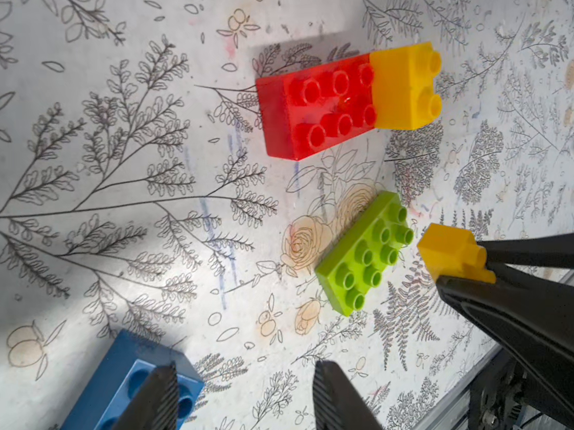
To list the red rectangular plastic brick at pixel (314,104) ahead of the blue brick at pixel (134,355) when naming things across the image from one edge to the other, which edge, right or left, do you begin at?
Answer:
right
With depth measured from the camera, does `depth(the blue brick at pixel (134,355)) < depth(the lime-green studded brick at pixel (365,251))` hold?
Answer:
yes
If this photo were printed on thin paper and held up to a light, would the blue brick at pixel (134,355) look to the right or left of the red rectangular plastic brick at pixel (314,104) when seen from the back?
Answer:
right
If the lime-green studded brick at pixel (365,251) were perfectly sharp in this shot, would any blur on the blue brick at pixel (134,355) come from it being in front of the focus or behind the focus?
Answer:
in front of the focus
